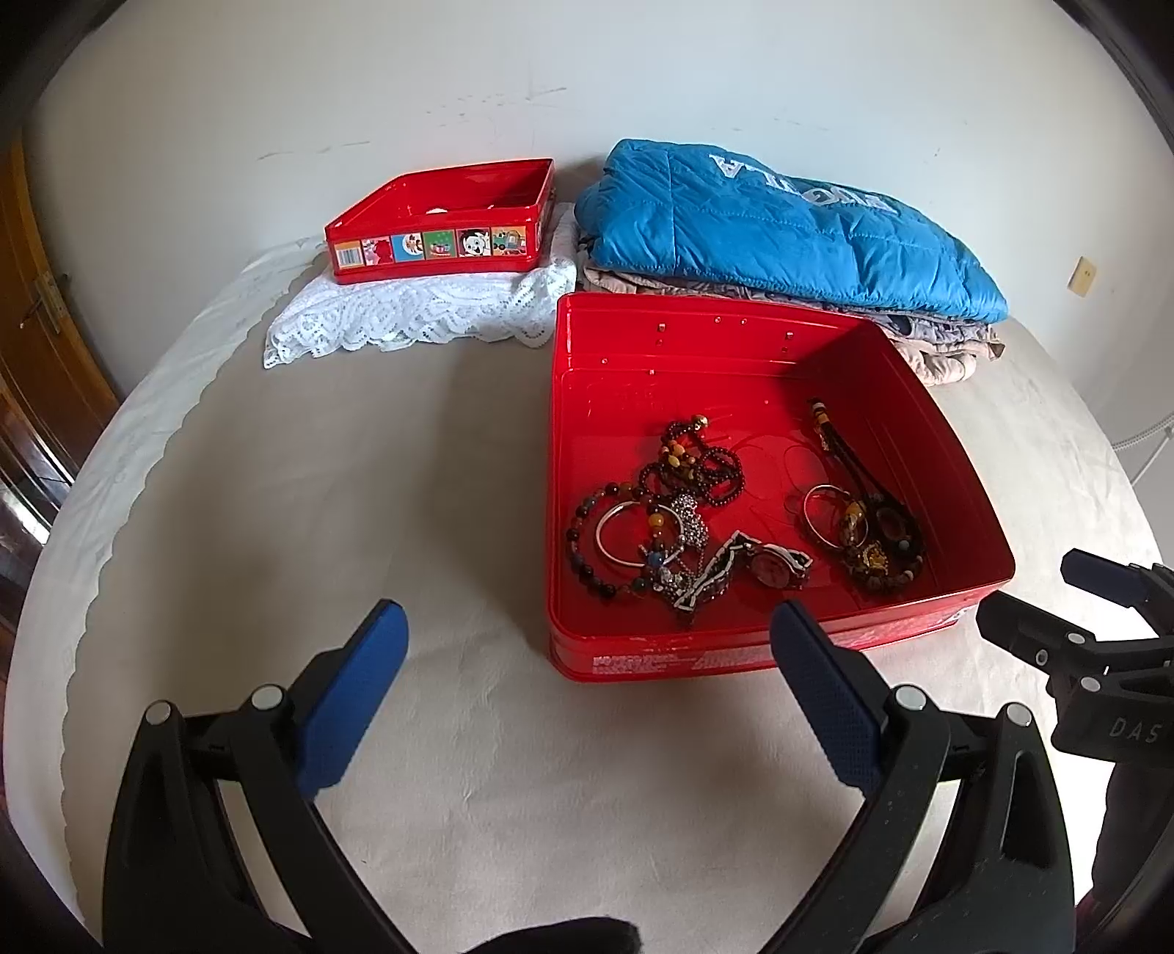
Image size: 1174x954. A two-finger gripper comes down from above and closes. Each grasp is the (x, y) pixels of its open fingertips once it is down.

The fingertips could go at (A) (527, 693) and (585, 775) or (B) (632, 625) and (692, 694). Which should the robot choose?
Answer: B

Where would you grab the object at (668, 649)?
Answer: [[655, 696], [672, 625]]

